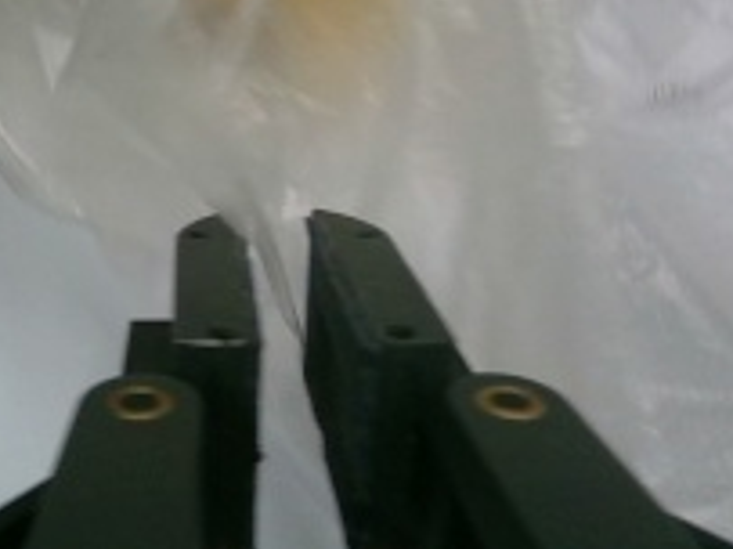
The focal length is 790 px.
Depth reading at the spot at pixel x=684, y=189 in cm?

Depth: 15.8 centimetres.

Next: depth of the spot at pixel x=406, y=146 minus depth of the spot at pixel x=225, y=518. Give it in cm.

7.8 centimetres behind.

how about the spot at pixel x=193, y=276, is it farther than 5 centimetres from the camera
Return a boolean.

true

